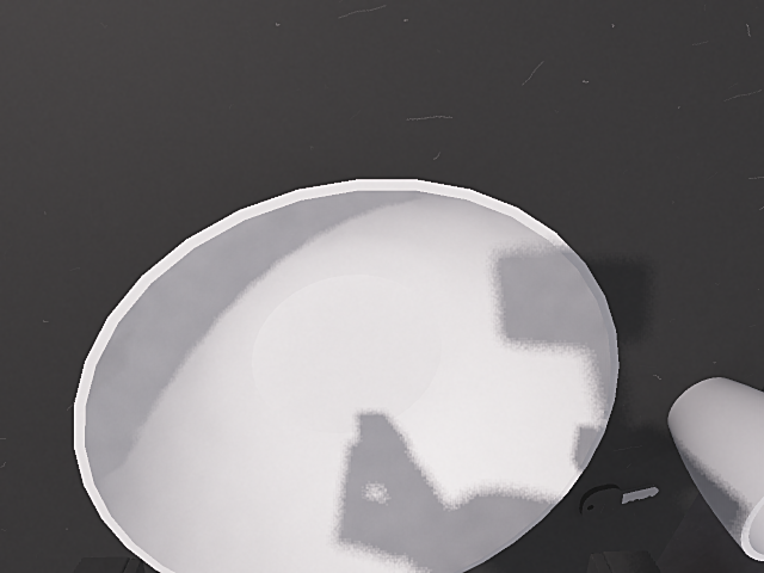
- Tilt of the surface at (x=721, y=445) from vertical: 8°
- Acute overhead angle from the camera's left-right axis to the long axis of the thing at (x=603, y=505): 5°
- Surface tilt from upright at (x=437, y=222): 40°
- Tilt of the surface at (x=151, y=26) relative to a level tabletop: 0°
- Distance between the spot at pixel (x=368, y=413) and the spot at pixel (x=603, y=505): 16.3 cm
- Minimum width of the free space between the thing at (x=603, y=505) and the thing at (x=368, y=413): 9.3 cm
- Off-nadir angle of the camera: 30°
